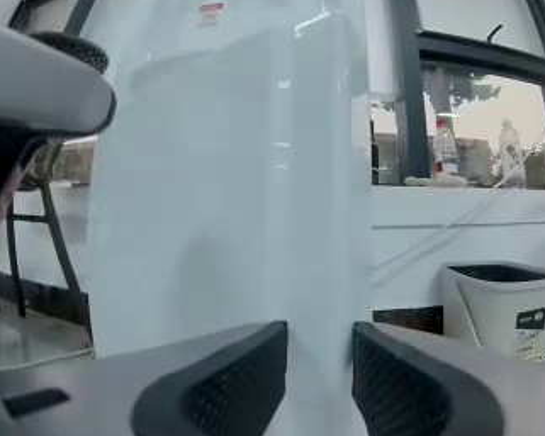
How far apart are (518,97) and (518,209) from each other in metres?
0.796

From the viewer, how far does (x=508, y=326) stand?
27.0 centimetres

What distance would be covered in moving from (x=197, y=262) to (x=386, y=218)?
0.455 m

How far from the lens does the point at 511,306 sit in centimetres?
26.9

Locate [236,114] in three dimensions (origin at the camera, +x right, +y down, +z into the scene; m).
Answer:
(-0.030, -0.082, 0.199)

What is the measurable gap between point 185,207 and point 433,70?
1139 mm

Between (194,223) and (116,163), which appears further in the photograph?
(116,163)

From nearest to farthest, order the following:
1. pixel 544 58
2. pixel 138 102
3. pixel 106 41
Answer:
pixel 138 102 < pixel 544 58 < pixel 106 41

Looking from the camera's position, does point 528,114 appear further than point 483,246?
Yes

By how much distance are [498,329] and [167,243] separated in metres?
0.451

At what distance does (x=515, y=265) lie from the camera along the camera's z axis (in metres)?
0.404

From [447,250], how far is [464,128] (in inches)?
25.73

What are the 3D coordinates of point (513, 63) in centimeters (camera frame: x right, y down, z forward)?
(104.7, -69.5, 70.8)

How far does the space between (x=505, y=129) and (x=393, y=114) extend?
0.420m

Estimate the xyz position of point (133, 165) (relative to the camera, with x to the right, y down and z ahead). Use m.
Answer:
(-0.127, -0.045, 0.222)

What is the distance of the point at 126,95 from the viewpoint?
228 millimetres

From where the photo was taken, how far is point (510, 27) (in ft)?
2.403

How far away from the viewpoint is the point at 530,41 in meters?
0.711

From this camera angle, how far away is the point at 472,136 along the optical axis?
2.642 feet

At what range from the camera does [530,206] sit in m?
0.463

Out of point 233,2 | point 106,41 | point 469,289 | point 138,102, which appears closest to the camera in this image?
point 138,102

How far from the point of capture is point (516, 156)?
0.489 metres

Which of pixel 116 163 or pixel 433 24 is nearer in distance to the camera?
pixel 116 163
